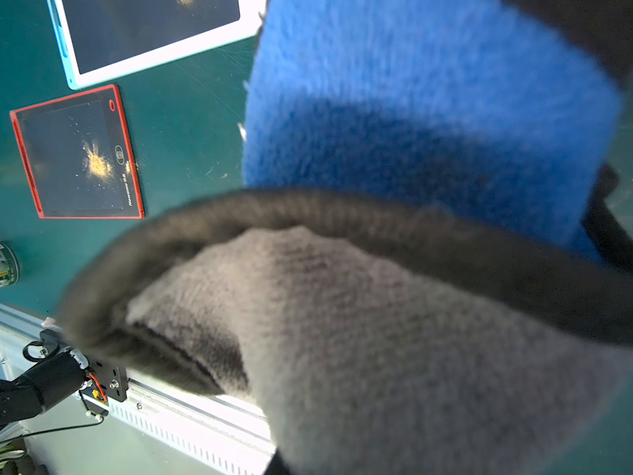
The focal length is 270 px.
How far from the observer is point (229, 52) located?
0.24 meters

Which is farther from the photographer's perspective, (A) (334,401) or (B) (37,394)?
(B) (37,394)

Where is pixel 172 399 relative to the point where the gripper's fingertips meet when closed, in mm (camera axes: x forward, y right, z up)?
(308, -213, -171)

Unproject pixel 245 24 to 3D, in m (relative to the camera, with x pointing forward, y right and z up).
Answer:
(0.229, -0.062, 0.174)

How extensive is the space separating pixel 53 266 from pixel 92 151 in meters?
0.22

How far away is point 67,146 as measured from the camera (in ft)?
1.18

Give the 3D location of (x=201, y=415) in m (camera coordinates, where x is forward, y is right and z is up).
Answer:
(0.387, -0.159, -0.229)

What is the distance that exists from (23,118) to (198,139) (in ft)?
1.01

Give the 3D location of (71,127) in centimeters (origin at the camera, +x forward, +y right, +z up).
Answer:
(34.8, -31.2, 13.1)

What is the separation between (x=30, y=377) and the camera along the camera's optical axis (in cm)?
41.1

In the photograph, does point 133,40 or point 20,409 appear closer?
point 133,40

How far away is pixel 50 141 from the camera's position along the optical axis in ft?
1.22

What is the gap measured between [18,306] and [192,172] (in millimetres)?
510

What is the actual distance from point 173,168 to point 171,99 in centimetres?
6.7

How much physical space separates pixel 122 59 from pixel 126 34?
0.080 feet

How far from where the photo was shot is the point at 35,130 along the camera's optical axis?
14.91 inches

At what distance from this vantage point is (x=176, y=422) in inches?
16.28

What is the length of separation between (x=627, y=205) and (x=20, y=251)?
0.77 m

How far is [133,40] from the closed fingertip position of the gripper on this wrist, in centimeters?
36.1

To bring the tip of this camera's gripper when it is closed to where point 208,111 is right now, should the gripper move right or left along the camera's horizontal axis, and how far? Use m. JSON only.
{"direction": "left", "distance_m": 0.112}

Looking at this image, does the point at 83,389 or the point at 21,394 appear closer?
the point at 21,394

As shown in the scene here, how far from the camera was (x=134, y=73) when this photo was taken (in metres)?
0.29

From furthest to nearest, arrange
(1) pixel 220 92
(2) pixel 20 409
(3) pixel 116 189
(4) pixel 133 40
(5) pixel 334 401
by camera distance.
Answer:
1. (2) pixel 20 409
2. (3) pixel 116 189
3. (4) pixel 133 40
4. (1) pixel 220 92
5. (5) pixel 334 401

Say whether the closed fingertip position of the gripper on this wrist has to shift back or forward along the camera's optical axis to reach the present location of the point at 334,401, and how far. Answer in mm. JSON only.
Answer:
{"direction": "back", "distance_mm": 43}

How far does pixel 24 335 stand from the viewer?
1.765ft

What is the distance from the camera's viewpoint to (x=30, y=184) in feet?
1.35

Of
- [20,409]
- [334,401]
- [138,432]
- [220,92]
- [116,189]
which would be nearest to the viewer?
[334,401]
